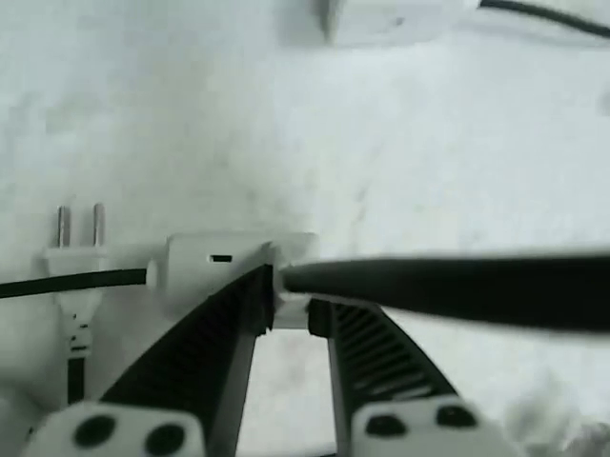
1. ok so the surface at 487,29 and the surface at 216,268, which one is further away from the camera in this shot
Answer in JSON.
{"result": "surface at 487,29"}
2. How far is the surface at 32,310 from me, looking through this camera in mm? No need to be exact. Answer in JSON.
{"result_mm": 163}
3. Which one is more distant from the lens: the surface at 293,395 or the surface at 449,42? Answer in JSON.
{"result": "surface at 449,42"}
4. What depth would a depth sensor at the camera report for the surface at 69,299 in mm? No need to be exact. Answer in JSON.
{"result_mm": 164}
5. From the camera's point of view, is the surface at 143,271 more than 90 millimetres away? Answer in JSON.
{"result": true}
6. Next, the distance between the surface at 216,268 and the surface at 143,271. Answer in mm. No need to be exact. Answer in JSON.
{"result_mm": 37}
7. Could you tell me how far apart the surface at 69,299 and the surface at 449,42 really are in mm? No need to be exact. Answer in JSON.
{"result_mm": 184}
